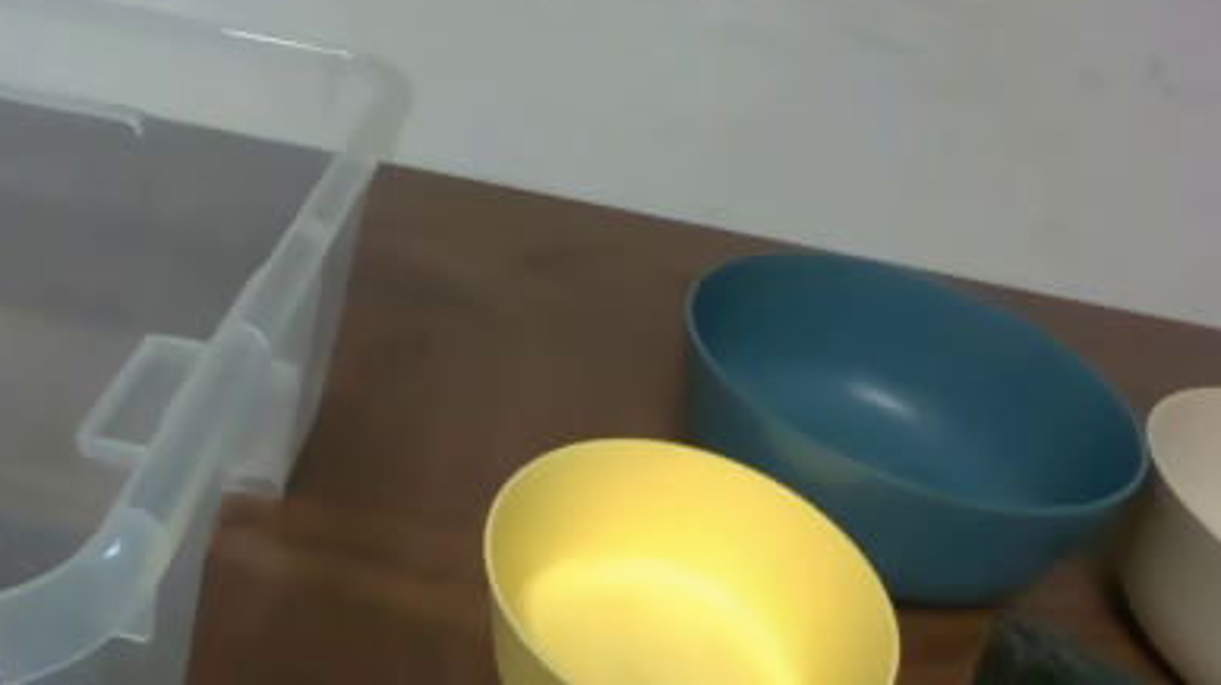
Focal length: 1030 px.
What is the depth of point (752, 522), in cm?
33.4
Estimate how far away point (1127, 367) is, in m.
0.546
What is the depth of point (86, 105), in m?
0.369
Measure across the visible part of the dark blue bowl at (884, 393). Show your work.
True size ≈ 16.1 cm
Opposite edges: (718, 268), (1074, 545)
Apparent size = √((1074 − 718)² + (545 − 268)²) = 451 px
